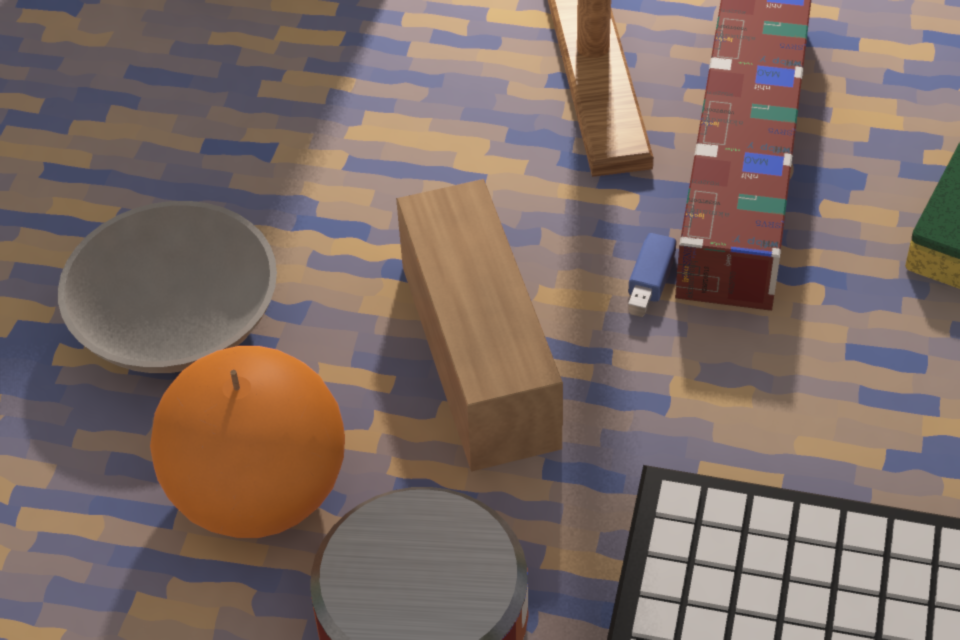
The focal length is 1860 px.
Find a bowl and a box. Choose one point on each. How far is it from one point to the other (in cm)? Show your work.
Bowl: at (167, 285), depth ≈ 86.2 cm
Box: at (744, 155), depth ≈ 85.7 cm
Difference across the image ≈ 27.3 cm
Depth difference = 86.2 - 85.7 = 0.5 cm
Straight-line distance = √(difference across the image² + depth difference²) = √(27.3² + 0.5²) = 27.3 cm
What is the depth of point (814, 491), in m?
0.785
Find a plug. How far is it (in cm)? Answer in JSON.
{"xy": [650, 272], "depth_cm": 84.9}
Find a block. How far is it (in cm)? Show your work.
Position in the image: (480, 325)
Opposite edges: (437, 189), (527, 457)
Apparent size = √((527 - 437)² + (457 - 189)²) = 283 px
Physical size ≈ 13.0 cm
Distance from the camera = focal length × physical size / apparent size = 1860 × 13.0 / 283 = 85.4 cm
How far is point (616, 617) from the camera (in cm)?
73.3
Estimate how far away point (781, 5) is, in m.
0.921
